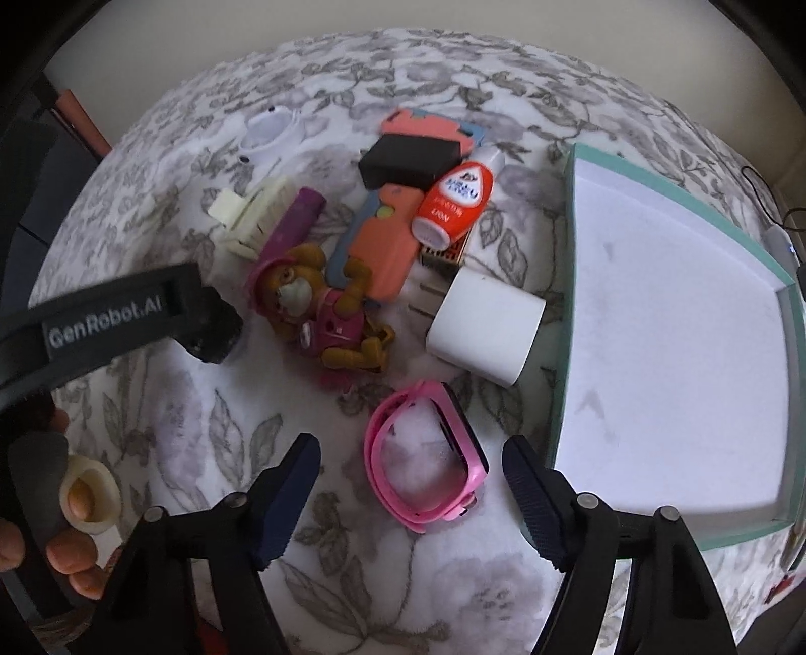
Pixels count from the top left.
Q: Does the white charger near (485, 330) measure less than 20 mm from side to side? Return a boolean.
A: False
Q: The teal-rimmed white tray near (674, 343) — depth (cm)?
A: Looks like 13.8 cm.
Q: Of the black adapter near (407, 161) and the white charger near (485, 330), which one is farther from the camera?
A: The black adapter is farther.
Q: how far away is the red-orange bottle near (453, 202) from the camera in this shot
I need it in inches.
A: I'd say 5.2 in.
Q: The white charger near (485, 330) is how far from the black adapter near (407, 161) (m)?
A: 0.108 m
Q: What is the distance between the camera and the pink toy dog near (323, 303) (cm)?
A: The pink toy dog near (323, 303) sits about 13.7 cm away.
